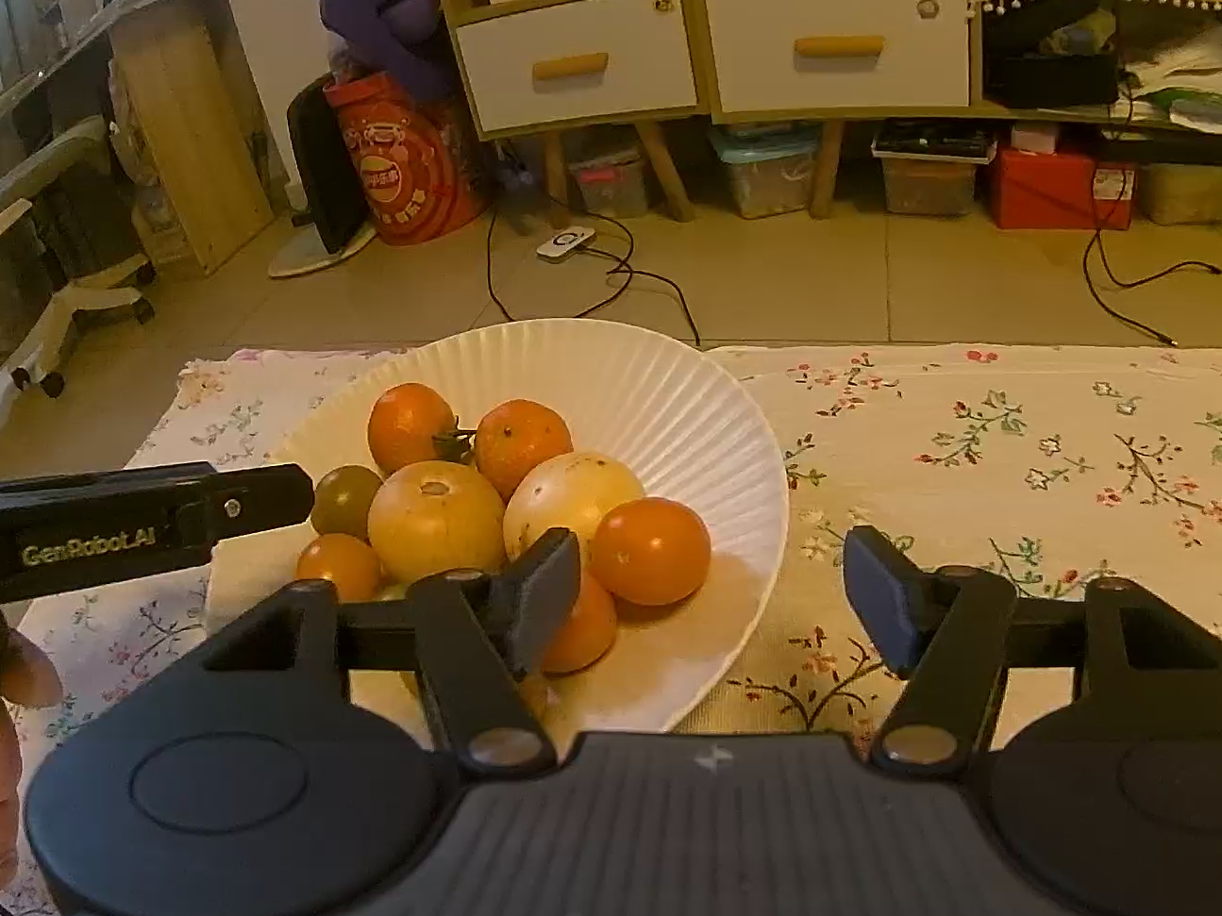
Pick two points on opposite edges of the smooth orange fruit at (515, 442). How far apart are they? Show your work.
Real size ≈ 3.5 cm
Edges: (480, 470), (555, 412)
Size in pixels = √((555 − 480)² + (470 − 412)²) = 95 px
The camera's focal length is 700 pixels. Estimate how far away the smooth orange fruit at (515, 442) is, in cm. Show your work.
Distance = focal length × real size / size in pixels = 700 × 3.5 / 95 = 25.8 cm
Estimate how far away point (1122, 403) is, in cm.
26.2
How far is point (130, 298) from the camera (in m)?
1.259
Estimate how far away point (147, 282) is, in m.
1.394
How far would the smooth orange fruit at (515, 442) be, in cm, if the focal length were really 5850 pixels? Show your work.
Distance = focal length × real size / size in pixels = 5850 × 3.5 / 95 = 215.5 cm
